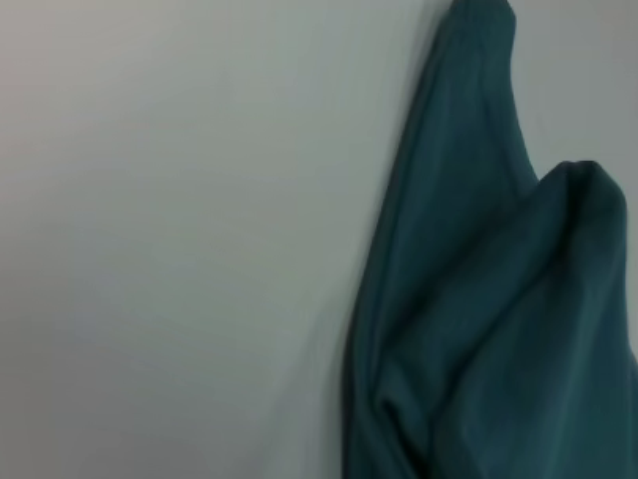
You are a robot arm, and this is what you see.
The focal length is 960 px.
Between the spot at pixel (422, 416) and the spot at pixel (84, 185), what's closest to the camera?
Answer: the spot at pixel (84, 185)
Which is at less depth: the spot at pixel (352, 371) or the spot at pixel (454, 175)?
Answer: the spot at pixel (352, 371)
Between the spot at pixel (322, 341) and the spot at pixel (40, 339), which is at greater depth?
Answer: the spot at pixel (322, 341)
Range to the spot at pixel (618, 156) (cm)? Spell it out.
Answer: forty-nine centimetres
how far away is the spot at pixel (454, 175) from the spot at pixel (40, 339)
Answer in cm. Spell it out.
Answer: sixteen centimetres
